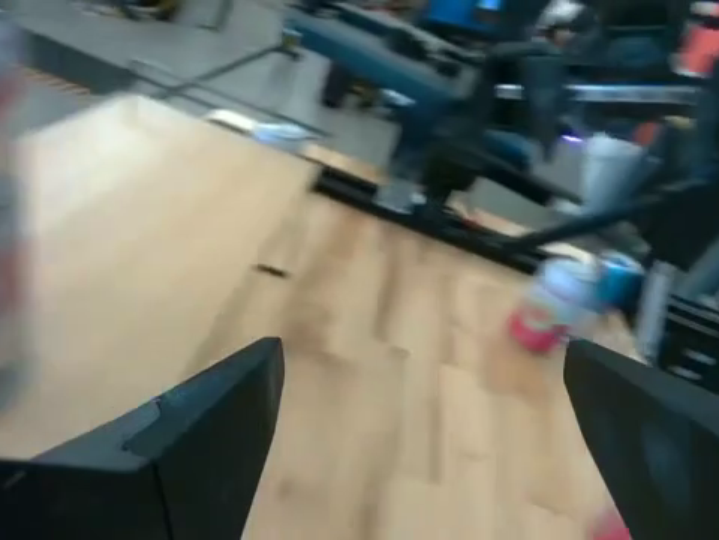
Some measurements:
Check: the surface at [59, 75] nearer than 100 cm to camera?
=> nope
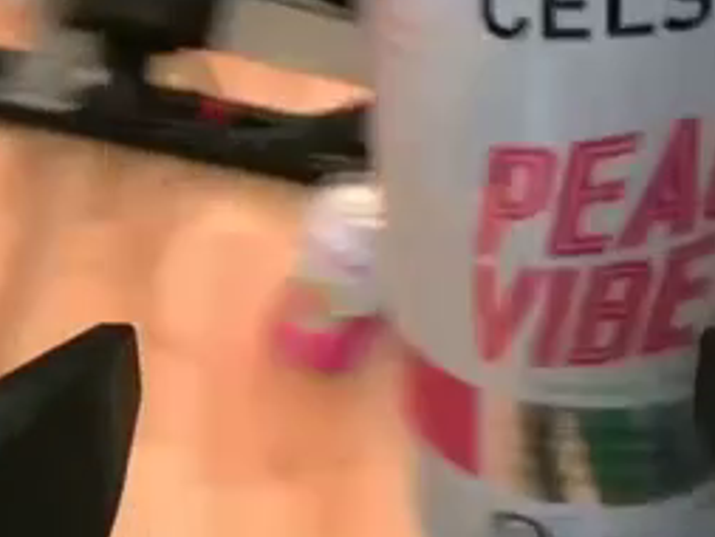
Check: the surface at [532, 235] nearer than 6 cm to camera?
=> nope
